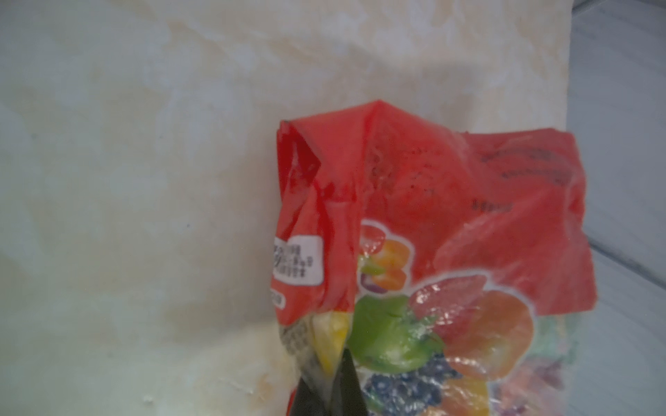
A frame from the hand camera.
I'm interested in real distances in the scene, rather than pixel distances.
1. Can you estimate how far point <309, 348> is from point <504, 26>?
21.4 centimetres
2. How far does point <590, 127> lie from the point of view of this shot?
20.9 centimetres
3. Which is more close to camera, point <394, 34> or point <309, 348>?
point <309, 348>
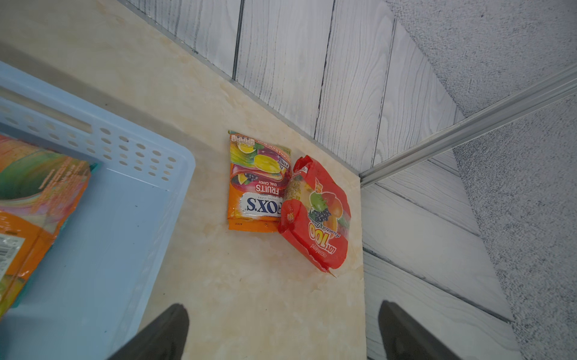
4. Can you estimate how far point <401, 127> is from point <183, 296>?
50.8 centimetres
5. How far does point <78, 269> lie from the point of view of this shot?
19.7 centimetres
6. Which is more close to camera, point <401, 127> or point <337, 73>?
point <337, 73>
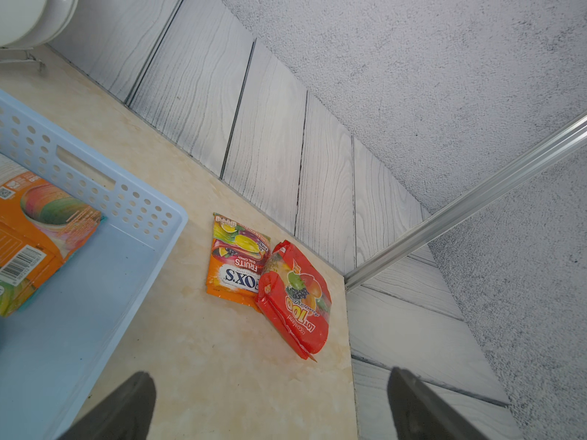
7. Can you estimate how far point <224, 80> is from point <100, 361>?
45.0 centimetres
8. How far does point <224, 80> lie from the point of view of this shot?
46.3 centimetres
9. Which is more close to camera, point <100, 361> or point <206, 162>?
point <100, 361>
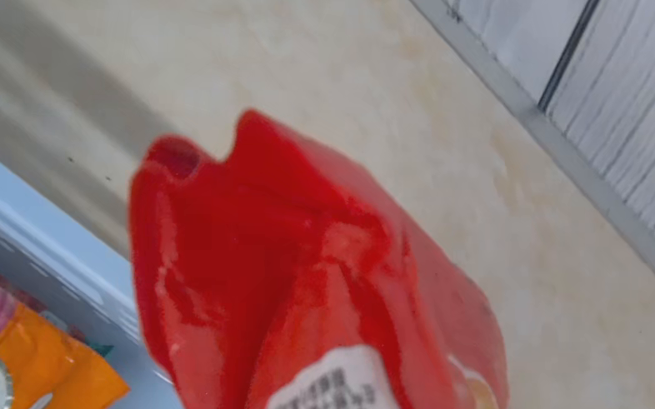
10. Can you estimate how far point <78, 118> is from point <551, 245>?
26.2 centimetres
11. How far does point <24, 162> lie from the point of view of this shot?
28.5 centimetres
